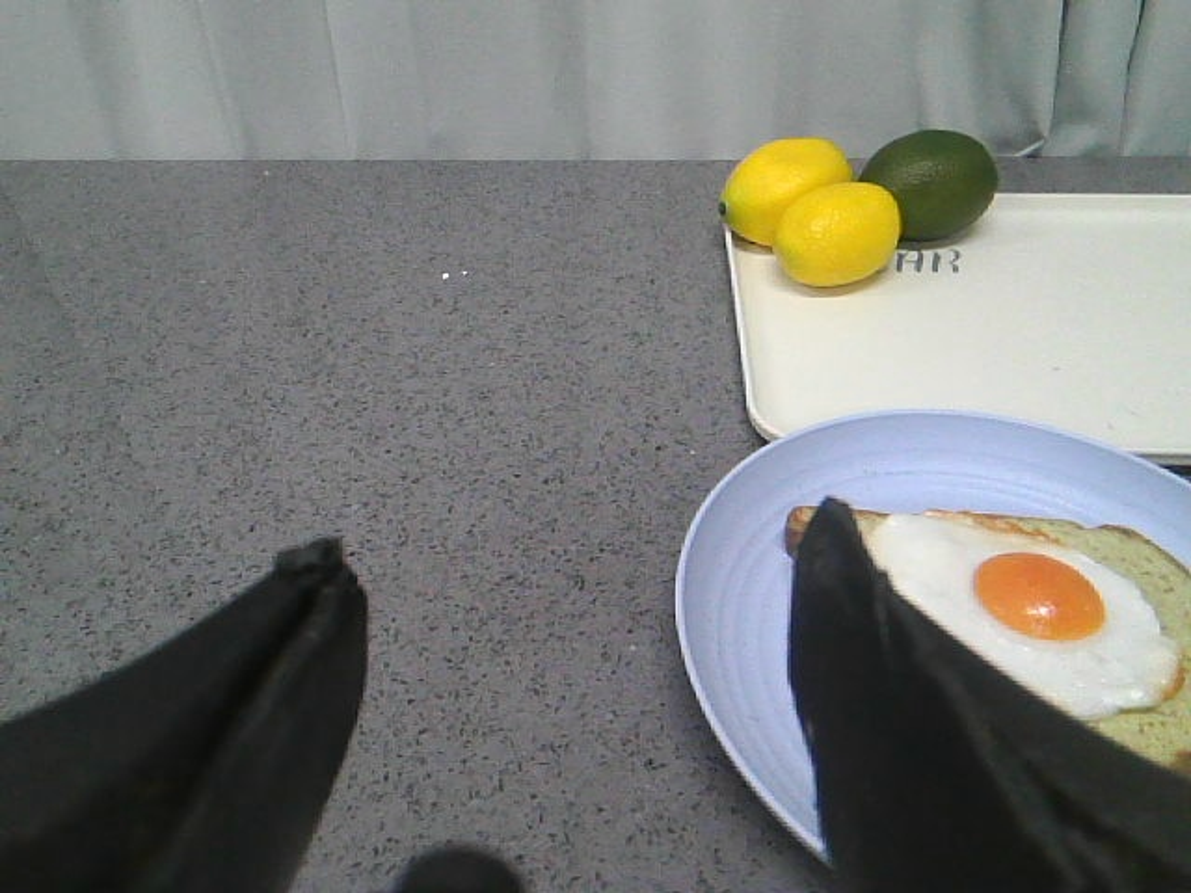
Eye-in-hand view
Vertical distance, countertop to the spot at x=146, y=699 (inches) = 8.6
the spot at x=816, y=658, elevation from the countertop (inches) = 7.5
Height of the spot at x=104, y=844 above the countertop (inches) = 8.6
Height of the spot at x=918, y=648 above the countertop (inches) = 8.2
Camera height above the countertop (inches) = 11.0
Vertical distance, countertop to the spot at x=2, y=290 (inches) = 0.0
